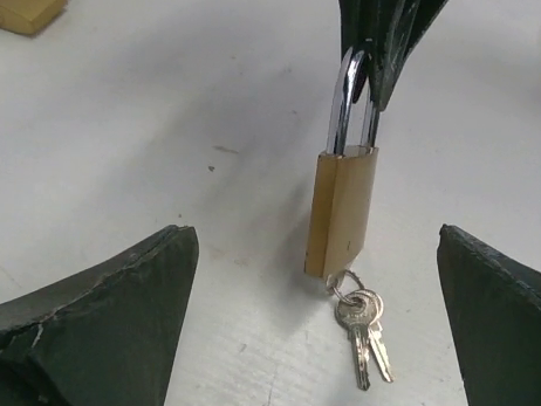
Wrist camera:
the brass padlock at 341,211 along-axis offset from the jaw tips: 0.030 meters
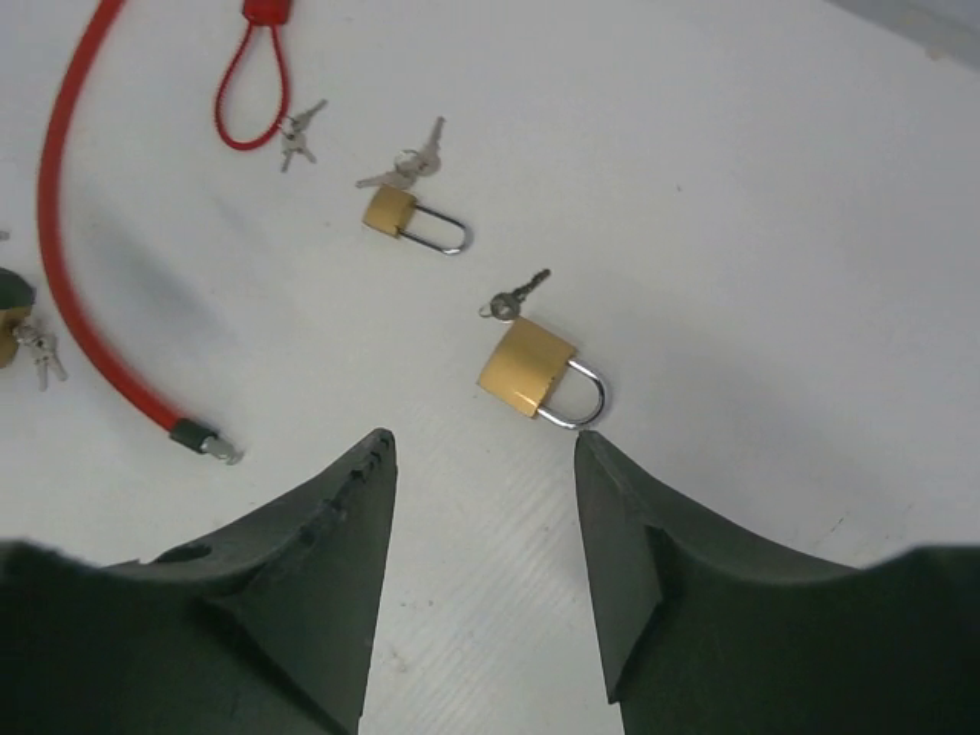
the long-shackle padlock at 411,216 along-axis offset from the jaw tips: 0.249 meters
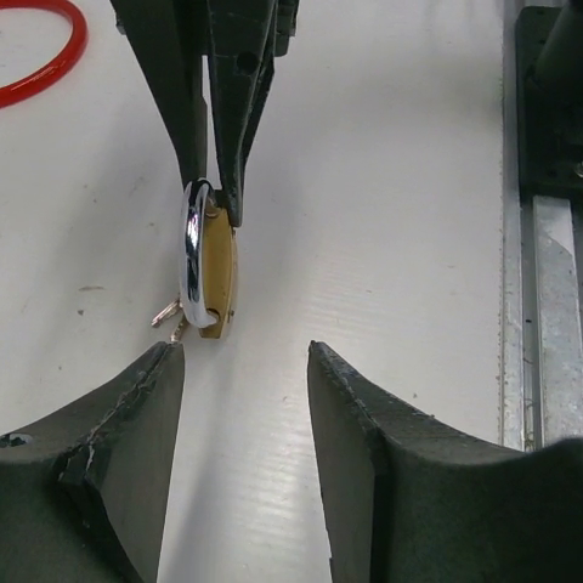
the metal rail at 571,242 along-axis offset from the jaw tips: 0.126 meters
